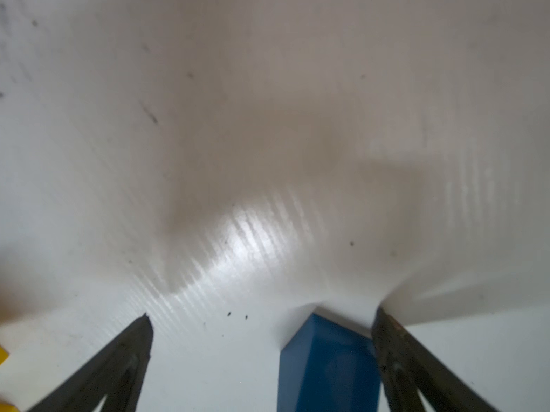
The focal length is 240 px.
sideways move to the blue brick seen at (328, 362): 1.1 inches right
